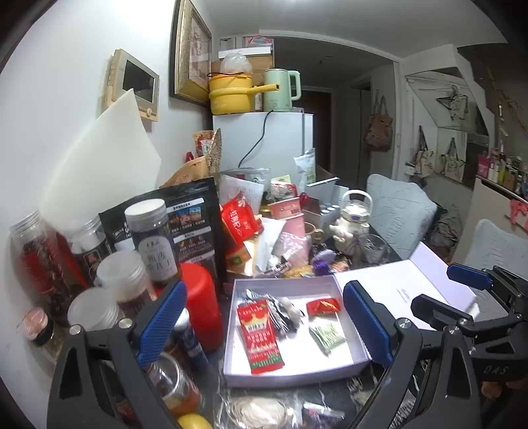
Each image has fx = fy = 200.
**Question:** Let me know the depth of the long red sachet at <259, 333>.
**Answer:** roughly 32 cm

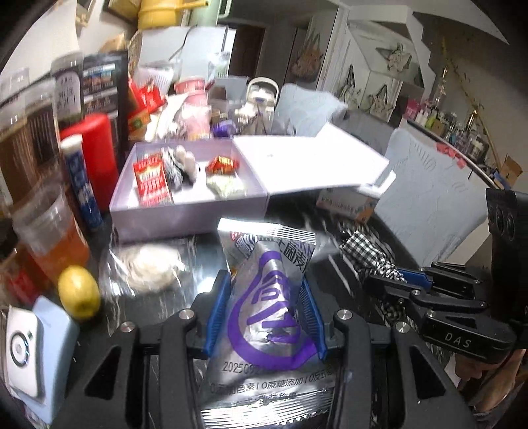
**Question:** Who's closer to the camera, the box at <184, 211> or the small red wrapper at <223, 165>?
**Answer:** the box

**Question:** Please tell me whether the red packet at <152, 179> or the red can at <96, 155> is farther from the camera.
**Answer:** the red packet

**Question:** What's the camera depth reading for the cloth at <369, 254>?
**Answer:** roughly 16 cm

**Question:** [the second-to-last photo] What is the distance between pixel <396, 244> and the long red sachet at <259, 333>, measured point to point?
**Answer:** roughly 59 cm

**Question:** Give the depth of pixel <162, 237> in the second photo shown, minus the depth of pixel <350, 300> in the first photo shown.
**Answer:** 16 cm

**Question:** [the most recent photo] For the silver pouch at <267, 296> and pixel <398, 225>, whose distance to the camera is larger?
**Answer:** pixel <398, 225>

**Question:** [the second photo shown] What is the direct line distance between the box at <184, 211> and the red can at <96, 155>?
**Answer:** roughly 17 cm

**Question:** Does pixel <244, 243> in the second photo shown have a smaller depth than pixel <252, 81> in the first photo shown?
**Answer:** yes

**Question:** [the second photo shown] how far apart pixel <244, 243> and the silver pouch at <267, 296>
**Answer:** roughly 5 cm

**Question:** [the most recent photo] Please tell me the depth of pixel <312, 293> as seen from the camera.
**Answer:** roughly 10 cm

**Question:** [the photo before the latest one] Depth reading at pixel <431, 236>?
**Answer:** roughly 152 cm

